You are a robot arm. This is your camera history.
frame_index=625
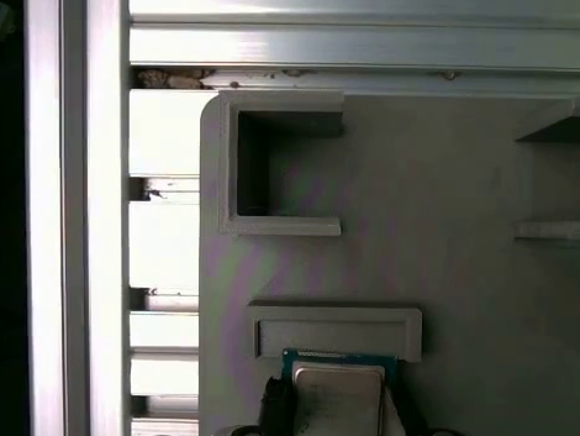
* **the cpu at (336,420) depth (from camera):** 15.2 cm.
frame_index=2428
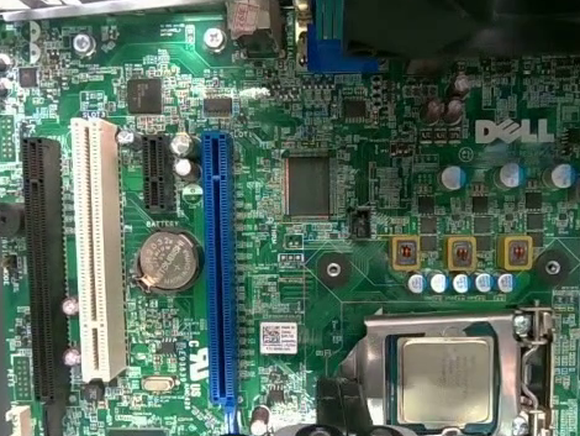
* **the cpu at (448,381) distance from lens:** 16.0 cm.
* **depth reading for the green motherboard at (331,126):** 17.0 cm.
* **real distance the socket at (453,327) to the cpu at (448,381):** 1.8 cm.
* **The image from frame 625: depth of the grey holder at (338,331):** 15.8 cm.
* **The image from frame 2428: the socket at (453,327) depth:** 16.1 cm.
